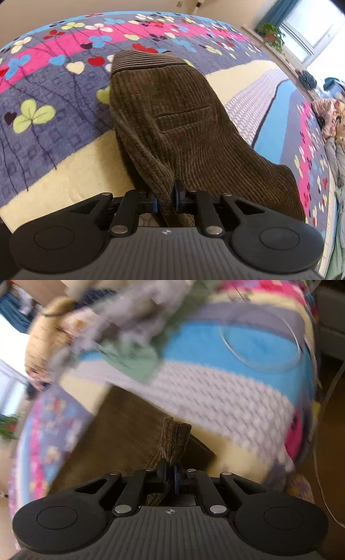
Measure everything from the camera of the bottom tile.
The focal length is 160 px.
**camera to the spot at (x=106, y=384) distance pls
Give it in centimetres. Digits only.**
38.1

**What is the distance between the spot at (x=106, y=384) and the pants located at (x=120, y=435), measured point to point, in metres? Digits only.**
0.188

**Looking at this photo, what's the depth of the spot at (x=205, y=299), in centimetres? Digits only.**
33.5

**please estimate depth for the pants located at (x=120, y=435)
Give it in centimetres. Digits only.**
25.9

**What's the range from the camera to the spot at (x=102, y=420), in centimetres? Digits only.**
29.3

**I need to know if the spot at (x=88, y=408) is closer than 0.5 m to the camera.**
Yes.

